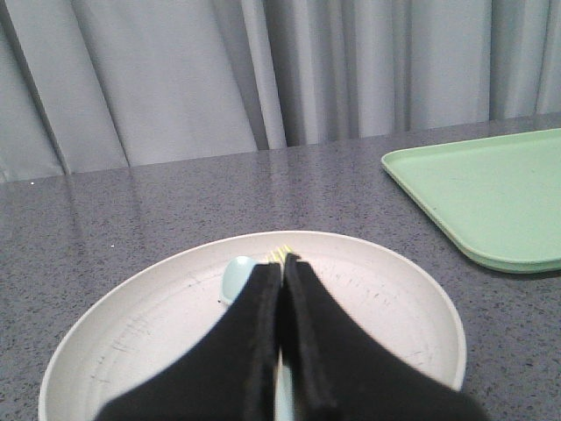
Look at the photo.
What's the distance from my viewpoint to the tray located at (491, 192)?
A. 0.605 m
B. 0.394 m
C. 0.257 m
B
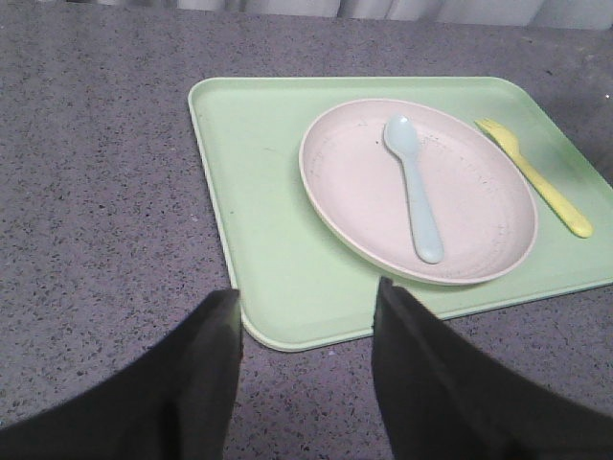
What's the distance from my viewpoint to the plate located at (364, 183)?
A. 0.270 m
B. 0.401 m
B
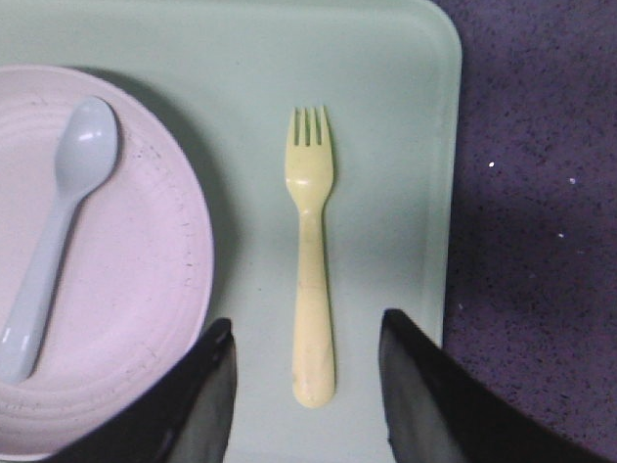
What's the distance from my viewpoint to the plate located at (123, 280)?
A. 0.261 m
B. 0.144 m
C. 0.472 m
A
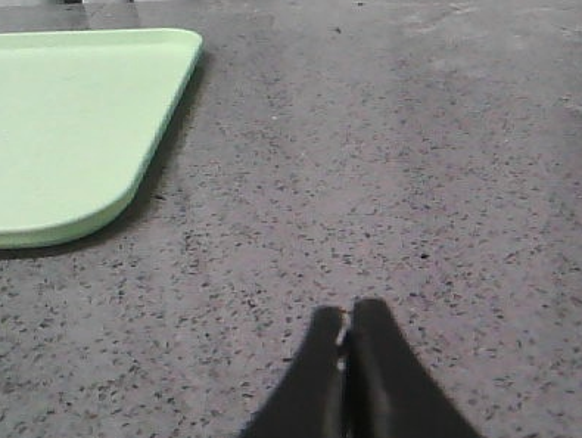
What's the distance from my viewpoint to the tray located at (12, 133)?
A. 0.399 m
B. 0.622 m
A
